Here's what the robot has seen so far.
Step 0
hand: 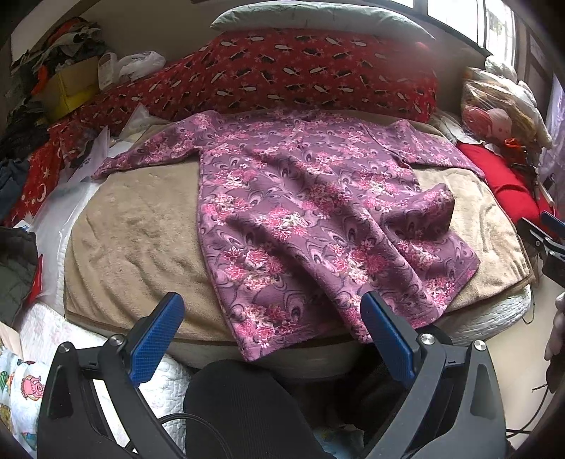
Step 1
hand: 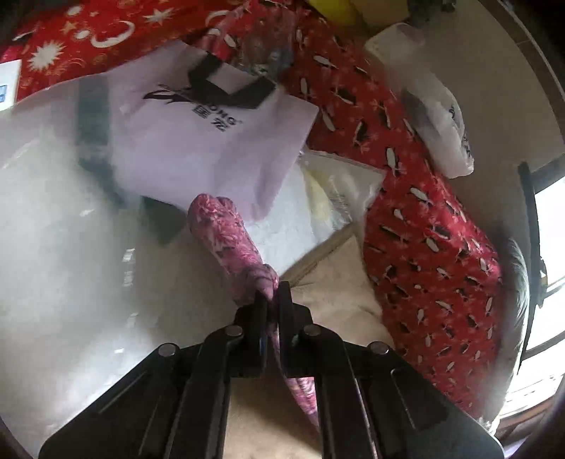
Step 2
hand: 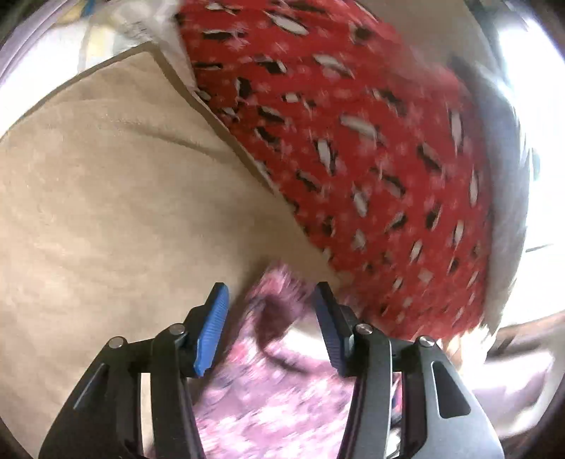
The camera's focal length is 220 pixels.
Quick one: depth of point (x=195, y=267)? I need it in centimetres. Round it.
17 centimetres
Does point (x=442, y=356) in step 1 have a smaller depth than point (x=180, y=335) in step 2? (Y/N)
N
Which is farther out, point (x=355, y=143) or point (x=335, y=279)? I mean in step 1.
point (x=355, y=143)
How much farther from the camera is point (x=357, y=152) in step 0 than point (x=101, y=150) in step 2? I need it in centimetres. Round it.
25 centimetres
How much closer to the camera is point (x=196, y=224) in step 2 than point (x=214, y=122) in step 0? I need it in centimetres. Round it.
28 centimetres
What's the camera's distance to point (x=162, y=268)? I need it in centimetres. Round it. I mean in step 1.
15 centimetres
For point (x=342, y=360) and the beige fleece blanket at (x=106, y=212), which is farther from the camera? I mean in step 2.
the beige fleece blanket at (x=106, y=212)
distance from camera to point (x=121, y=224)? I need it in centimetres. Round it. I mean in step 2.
13 centimetres
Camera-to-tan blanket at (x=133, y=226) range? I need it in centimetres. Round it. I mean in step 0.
30 centimetres
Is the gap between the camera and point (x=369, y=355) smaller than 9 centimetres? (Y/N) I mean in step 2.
Y
